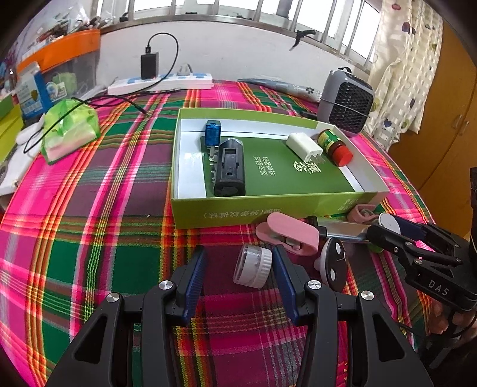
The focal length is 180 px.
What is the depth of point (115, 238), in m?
0.119
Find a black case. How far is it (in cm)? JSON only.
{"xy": [230, 168], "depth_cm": 15.5}
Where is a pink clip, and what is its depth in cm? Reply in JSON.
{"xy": [288, 237], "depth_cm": 12.2}
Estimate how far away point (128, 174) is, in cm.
16.2
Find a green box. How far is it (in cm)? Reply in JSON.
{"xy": [268, 205], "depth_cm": 13.2}
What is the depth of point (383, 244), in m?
0.125
